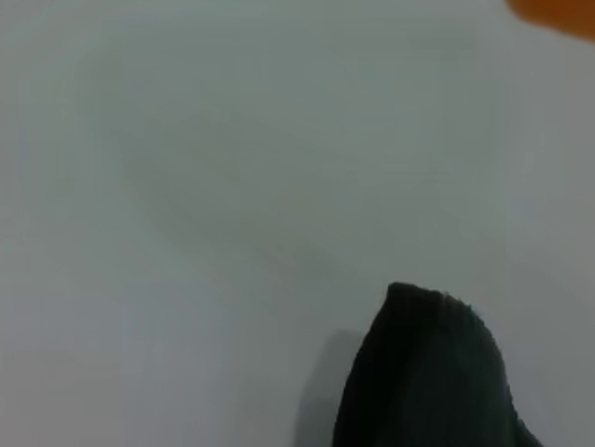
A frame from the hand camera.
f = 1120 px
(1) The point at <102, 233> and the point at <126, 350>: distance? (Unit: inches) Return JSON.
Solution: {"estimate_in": 1.2}
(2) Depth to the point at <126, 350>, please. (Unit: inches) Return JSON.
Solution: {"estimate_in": 9.3}
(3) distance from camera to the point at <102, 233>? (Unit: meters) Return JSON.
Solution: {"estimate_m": 0.252}
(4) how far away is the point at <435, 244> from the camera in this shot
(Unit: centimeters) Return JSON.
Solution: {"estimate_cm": 26.0}
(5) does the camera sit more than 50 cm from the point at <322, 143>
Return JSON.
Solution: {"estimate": false}
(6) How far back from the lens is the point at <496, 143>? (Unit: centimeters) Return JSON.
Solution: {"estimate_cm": 27.7}
